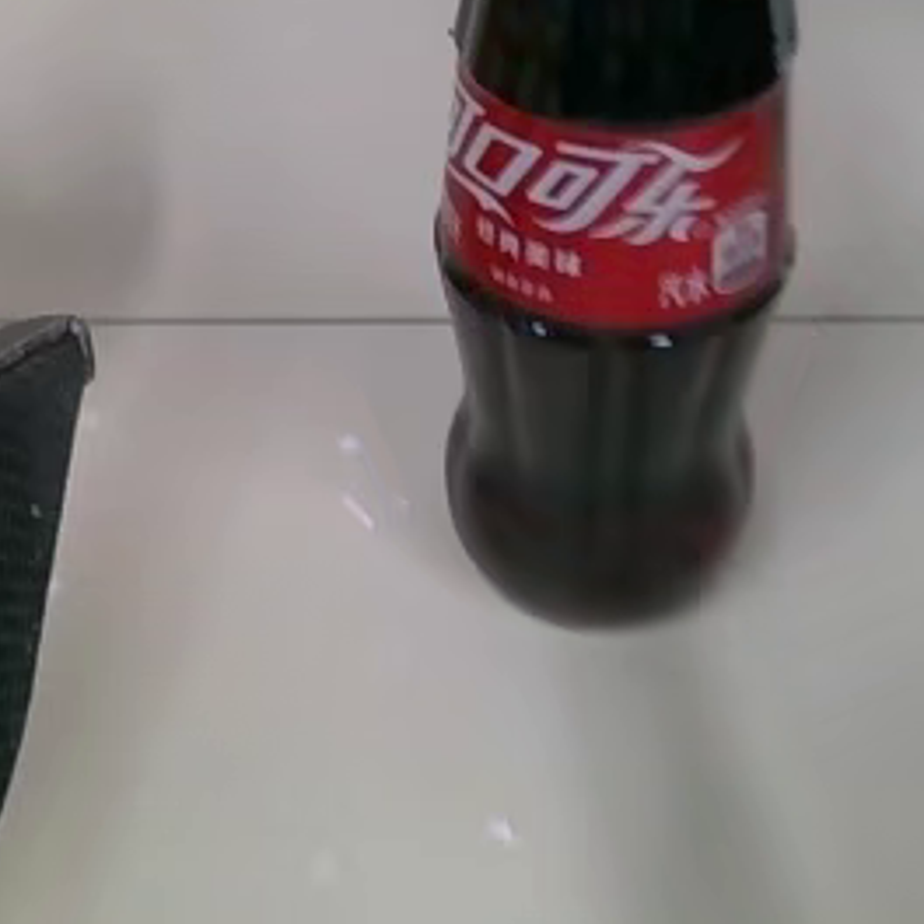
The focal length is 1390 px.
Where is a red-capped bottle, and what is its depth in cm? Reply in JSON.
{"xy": [617, 190], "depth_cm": 20.4}
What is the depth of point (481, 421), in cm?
24.9
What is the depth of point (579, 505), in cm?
24.9
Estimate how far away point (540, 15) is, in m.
0.197
